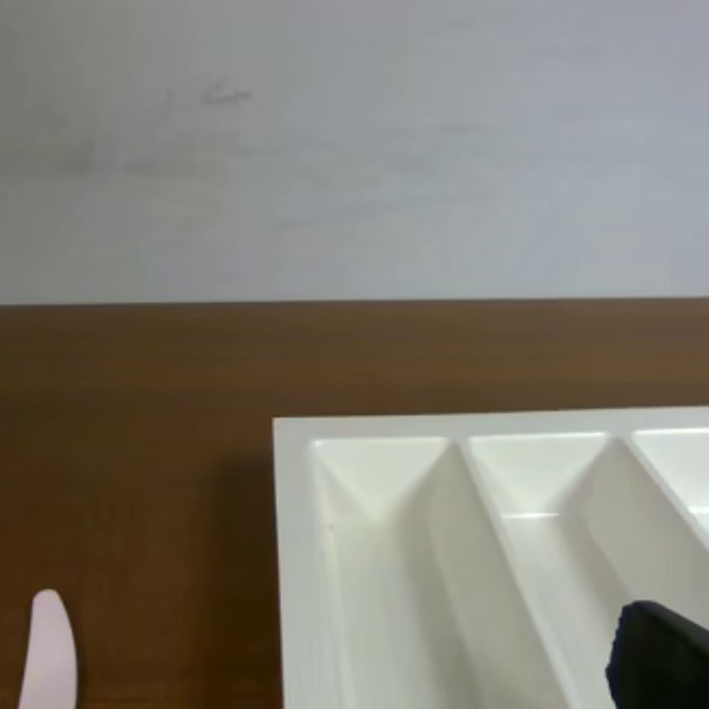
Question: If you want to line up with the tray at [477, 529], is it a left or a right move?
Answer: Right

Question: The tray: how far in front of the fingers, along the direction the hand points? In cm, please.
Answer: 18.6 centimeters

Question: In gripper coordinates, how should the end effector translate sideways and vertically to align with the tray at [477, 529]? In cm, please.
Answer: Right 8.7 centimeters, down 12.1 centimeters

